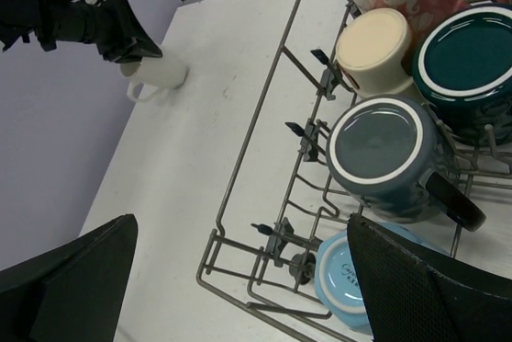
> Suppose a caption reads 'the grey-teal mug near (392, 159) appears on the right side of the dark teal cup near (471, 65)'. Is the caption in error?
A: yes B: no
A
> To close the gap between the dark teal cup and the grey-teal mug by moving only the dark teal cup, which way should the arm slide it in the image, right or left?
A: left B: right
A
